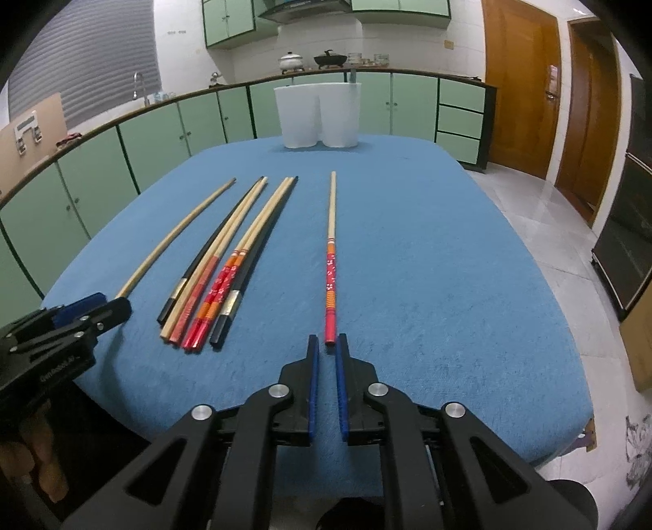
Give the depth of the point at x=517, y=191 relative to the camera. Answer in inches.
57.9in

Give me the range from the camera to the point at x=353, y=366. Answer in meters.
0.095m

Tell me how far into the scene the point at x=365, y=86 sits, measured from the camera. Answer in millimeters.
1535mm

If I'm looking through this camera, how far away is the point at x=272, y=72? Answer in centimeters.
202.7cm

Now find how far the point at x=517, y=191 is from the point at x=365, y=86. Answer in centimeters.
146.3cm

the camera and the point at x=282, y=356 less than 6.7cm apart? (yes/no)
No

